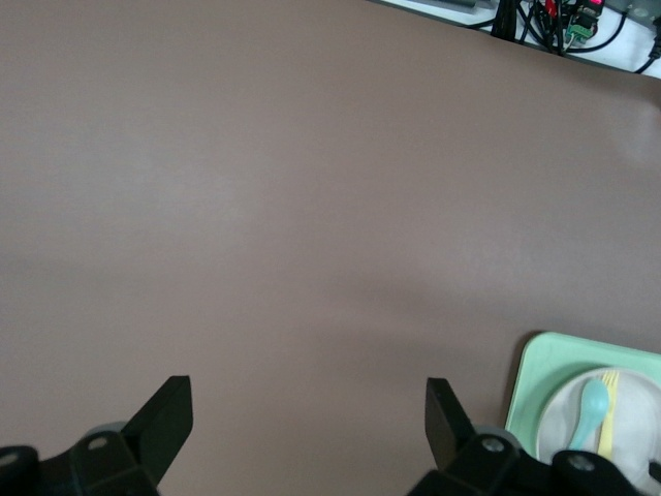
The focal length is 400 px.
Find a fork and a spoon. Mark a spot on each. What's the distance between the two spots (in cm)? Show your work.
Fork: pixel (606, 438), depth ≈ 52.4 cm
Spoon: pixel (595, 400), depth ≈ 50.9 cm
Offset across the image ≈ 6.1 cm
Depth offset = 52.4 - 50.9 = 1.5 cm
Total distance = √(offset across the image² + depth offset²) = √(6.1² + 1.5²) = 6.3 cm
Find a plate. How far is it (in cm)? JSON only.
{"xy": [636, 419], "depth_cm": 52.8}
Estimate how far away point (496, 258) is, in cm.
52.0
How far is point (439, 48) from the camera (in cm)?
50.5
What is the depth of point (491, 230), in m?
0.52
